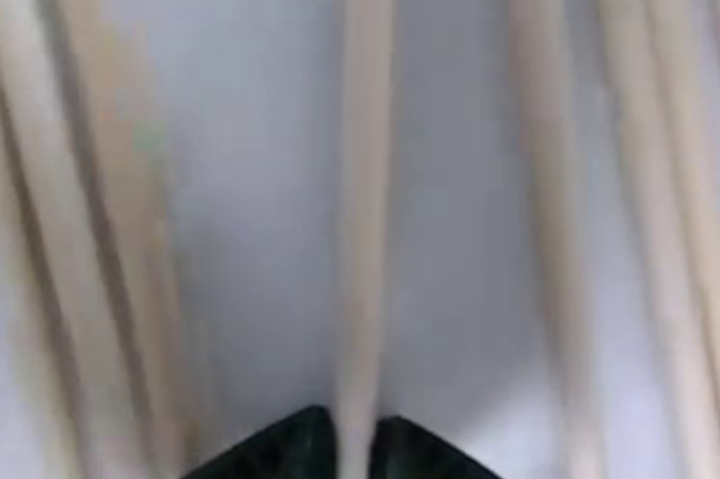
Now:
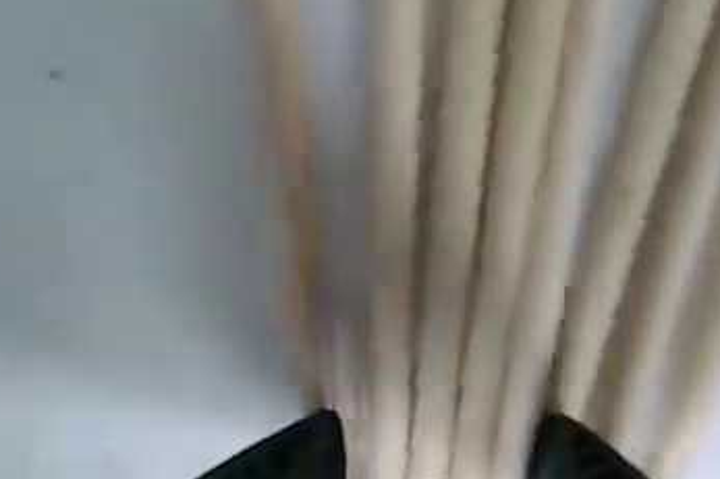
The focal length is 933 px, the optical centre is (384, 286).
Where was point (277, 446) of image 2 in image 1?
on the gripper
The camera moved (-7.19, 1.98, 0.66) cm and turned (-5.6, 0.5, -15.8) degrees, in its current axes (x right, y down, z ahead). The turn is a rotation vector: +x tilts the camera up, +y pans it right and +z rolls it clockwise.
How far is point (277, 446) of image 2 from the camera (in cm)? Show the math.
Match in image 1: it moves with the camera, so can't triangulate
Depth ~ 12.2 cm
